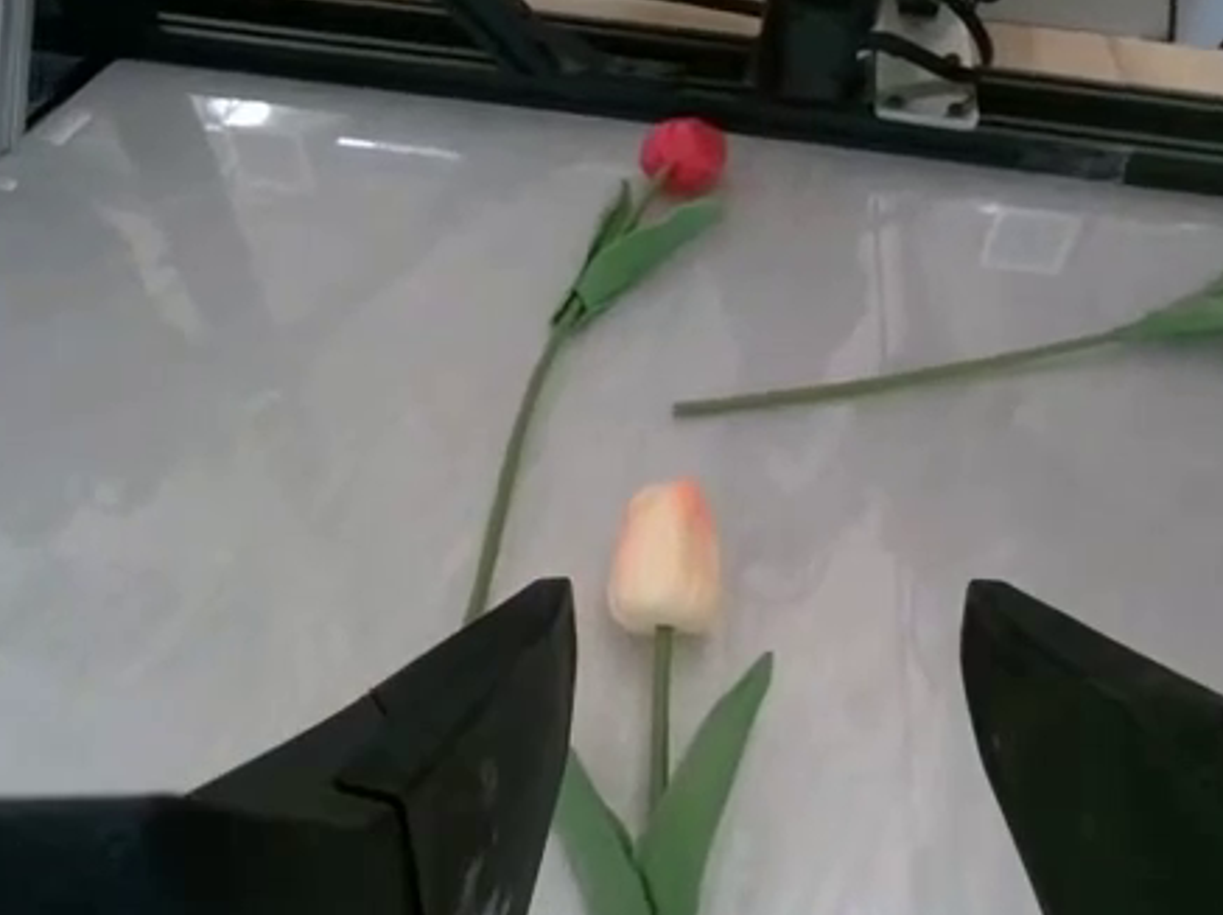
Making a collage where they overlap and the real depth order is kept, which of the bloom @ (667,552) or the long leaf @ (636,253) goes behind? the long leaf
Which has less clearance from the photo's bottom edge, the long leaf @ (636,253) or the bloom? the bloom
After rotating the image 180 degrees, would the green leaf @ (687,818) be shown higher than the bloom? yes
